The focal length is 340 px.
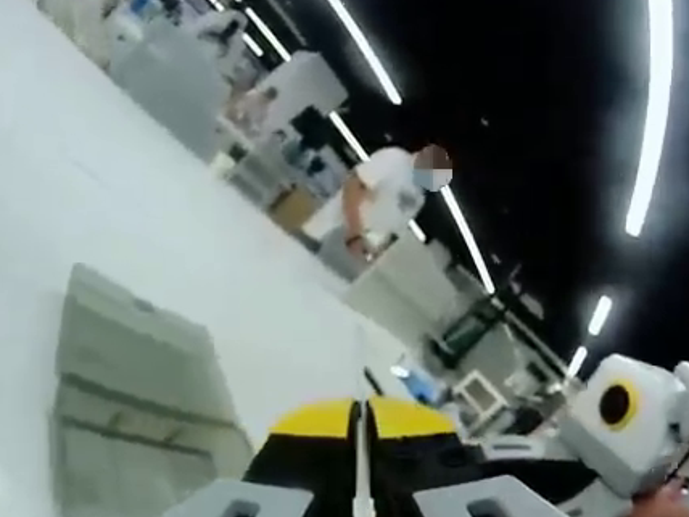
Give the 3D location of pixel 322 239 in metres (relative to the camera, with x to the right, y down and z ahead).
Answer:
(-0.106, -0.095, 1.676)

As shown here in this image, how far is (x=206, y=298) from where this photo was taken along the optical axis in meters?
0.477

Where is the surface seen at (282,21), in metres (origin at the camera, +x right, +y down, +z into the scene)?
(-0.991, -3.622, 4.306)

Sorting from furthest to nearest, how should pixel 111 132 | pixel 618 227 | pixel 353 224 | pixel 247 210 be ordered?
pixel 618 227
pixel 353 224
pixel 247 210
pixel 111 132

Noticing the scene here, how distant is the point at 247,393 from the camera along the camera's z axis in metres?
0.384

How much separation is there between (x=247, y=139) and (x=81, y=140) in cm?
265.9

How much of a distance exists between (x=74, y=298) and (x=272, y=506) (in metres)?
0.258

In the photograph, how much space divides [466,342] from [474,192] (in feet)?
11.108

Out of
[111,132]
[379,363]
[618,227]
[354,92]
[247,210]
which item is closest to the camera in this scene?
[111,132]

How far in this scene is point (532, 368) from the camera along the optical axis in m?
5.189

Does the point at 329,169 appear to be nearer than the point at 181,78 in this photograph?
No

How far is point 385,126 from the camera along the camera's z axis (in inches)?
201.04

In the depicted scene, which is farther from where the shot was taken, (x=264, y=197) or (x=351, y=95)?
(x=351, y=95)

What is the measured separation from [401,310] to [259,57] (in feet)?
15.865

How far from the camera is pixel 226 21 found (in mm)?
1940

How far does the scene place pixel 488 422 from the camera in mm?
1147

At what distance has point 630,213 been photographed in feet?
6.074

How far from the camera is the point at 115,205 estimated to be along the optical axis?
16.58 inches

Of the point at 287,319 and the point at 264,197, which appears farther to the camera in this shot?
the point at 264,197

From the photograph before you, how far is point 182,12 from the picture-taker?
377.1 centimetres

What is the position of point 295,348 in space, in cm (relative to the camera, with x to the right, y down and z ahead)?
(-8.9, 16.3, 60.3)

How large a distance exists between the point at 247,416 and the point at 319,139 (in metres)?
4.089

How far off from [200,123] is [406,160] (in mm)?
1048
